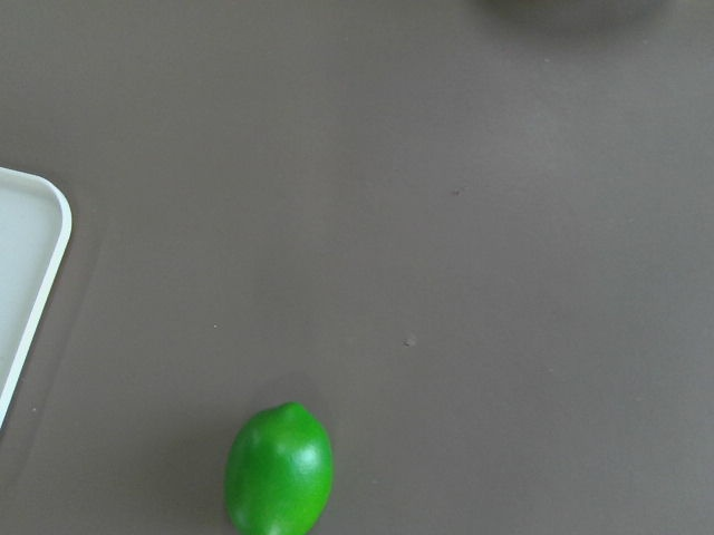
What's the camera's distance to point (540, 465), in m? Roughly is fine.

Approximately 0.28 meters.

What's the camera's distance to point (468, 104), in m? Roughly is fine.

Approximately 0.32 meters.

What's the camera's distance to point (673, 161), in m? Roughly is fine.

Approximately 0.29 meters.

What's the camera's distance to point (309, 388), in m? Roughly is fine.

Approximately 0.30 meters.

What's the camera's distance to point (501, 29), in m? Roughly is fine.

Approximately 0.32 meters.

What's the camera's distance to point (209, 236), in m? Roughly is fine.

Approximately 0.32 meters.

